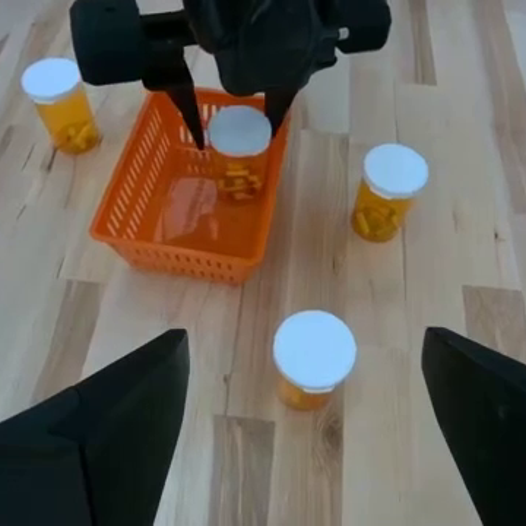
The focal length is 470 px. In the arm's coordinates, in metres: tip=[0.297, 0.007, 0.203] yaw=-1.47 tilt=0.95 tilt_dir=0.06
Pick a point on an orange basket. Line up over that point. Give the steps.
Orange basket: at (181, 231)
Spot straight below the gripper: (268, 495)
Offset right in the picture ≈ -0.070 m
Offset up in the picture ≈ 0.187 m
Picture right, in the arm's axes = (cos(yaw), sin(yaw)) = (cos(-1.47), sin(-1.47)) = (0.101, -0.995)
Picture up, in the arm's axes = (-sin(yaw), cos(yaw)) = (0.995, 0.101)
Move = offset right × picture right + offset up × picture up = -0.070 × (0.101, -0.995) + 0.187 × (0.995, 0.101) = (0.179, 0.089) m
New position = tip + move = (0.297, 0.007) + (0.179, 0.089) = (0.476, 0.096) m
Distance to move = √(0.179² + 0.089²) = 0.200 m
Lined up already (within 0.02 m)? 0.200 ≥ 0.02, so no
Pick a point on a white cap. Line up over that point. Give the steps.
White cap: at (314, 342)
Spot straight below the gripper: (268, 495)
Offset right in the picture ≈ 0.022 m
Offset up in the picture ≈ 0.067 m
Picture right, in the arm's axes = (cos(yaw), sin(yaw)) = (cos(-1.47), sin(-1.47)) = (0.101, -0.995)
Picture up, in the arm's axes = (-sin(yaw), cos(yaw)) = (0.995, 0.101)
Move = offset right × picture right + offset up × picture up = 0.022 × (0.101, -0.995) + 0.067 × (0.995, 0.101) = (0.069, -0.015) m
New position = tip + move = (0.297, 0.007) + (0.069, -0.015) = (0.366, -0.008) m
Distance to move = √(0.069² + (-0.015)²) = 0.071 m
Lined up already (within 0.02 m)? 0.071 ≥ 0.02, so no
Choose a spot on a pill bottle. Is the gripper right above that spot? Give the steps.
Pill bottle: at (51, 79)
Spot straight below the gripper: (268, 495)
Offset right in the picture ≈ -0.170 m
Offset up in the picture ≈ 0.276 m
Picture right, in the arm's axes = (cos(yaw), sin(yaw)) = (cos(-1.47), sin(-1.47)) = (0.101, -0.995)
Picture up, in the arm's axes = (-sin(yaw), cos(yaw)) = (0.995, 0.101)
Move = offset right × picture right + offset up × picture up = -0.170 × (0.101, -0.995) + 0.276 × (0.995, 0.101) = (0.257, 0.197) m
New position = tip + move = (0.297, 0.007) + (0.257, 0.197) = (0.554, 0.204) m
Distance to move = √(0.257² + 0.197²) = 0.324 m
Lined up (within 0.02 m)? 0.324 ≥ 0.02, so no
